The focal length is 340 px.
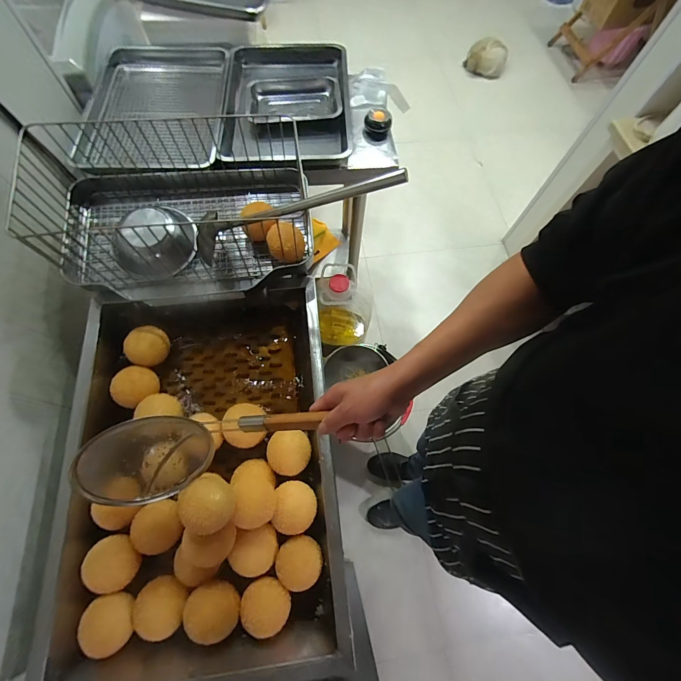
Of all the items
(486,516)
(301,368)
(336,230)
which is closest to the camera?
(486,516)

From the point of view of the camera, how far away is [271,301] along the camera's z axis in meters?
0.797

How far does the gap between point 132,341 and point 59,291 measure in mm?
197

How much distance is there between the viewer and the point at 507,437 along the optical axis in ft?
1.208

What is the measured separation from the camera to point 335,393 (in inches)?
16.92

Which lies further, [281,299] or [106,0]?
[106,0]

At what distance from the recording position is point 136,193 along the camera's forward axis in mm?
778

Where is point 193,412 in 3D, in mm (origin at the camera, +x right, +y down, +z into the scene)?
(-299, 147, 687)

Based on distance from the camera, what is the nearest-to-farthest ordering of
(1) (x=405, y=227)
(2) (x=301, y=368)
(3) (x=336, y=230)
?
(2) (x=301, y=368)
(3) (x=336, y=230)
(1) (x=405, y=227)

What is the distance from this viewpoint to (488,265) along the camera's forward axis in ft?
5.503

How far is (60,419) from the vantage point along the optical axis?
69.6 centimetres

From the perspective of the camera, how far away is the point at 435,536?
60.5cm

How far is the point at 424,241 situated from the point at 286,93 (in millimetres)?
974

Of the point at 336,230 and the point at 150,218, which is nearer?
the point at 150,218

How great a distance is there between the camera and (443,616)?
3.716 ft

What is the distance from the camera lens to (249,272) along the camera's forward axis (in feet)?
2.414

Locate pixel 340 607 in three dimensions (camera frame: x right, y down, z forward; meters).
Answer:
(0.000, 0.436, 0.554)

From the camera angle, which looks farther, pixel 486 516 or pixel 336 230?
pixel 336 230

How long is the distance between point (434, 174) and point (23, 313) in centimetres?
194.6

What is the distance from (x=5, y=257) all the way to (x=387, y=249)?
4.558 ft

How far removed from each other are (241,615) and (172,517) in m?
0.203

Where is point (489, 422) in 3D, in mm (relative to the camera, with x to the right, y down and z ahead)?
(179, 99, 407)

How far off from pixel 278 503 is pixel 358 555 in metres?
0.783
